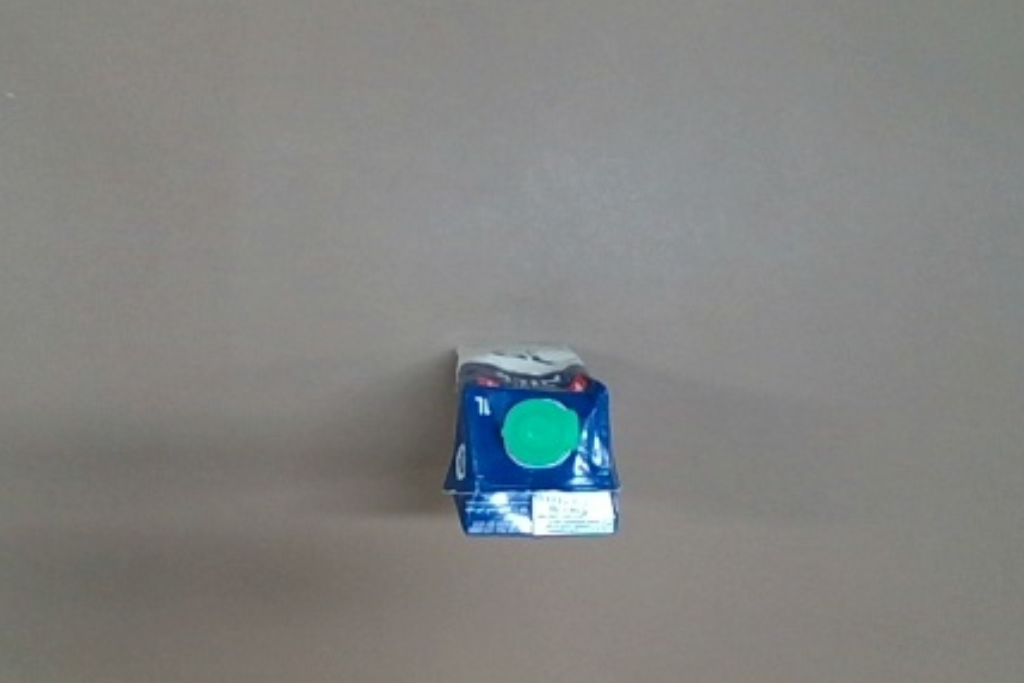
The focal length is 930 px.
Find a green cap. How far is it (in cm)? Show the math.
Location: (540, 433)
Opposite edges: (502, 433), (578, 433)
Apparent size = 578 - 502 = 76 px
Real size: about 3.5 cm
Depth = focal length * real size / apparent size = 930 * 3.5 / 76 = 42.8 cm
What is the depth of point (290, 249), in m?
0.616
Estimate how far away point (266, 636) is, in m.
0.638
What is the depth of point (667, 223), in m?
0.620
